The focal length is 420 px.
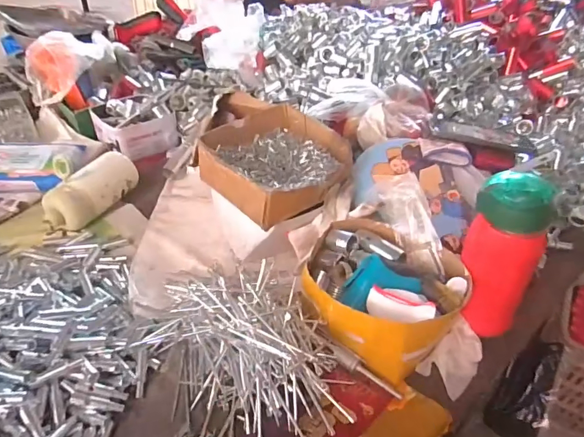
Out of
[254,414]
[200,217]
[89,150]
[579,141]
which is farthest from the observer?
[579,141]

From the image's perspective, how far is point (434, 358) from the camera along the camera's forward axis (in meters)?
0.465

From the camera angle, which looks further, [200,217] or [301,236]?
[200,217]

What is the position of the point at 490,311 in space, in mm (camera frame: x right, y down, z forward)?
(231, 108, 474)

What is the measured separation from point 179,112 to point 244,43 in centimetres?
17.7

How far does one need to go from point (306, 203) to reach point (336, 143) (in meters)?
0.121

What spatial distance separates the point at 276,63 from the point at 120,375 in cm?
66.3

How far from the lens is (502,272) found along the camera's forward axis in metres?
0.453

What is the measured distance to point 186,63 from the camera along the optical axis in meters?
0.925

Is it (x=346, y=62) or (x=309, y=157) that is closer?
(x=309, y=157)

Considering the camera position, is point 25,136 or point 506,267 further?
point 25,136

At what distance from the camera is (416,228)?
0.501m

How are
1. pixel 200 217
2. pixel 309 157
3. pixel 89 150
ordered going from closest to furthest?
pixel 309 157 < pixel 200 217 < pixel 89 150

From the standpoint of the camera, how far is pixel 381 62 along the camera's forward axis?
31.14 inches

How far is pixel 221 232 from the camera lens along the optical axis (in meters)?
0.670

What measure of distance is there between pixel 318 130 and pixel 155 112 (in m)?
0.330

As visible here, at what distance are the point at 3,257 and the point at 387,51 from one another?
28.10 inches

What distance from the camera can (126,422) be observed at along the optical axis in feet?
1.383

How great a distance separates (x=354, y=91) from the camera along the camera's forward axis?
733mm

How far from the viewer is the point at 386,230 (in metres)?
0.520

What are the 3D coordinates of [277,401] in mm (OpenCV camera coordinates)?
(-14, 188, 424)

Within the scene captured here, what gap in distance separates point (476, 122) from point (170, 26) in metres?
0.739

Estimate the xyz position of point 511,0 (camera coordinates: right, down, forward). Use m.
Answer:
(0.632, -0.624, 1.216)
